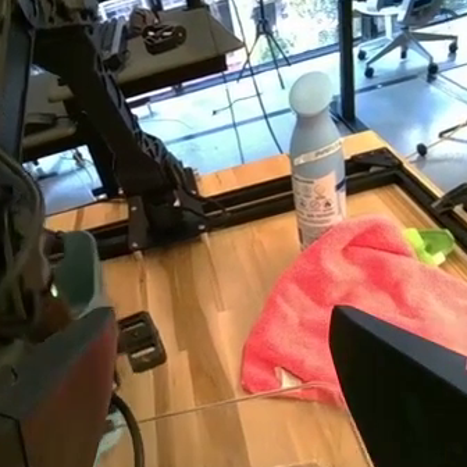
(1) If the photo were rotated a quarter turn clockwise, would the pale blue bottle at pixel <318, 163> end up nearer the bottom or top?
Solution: bottom
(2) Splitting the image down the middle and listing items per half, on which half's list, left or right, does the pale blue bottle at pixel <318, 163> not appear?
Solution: left
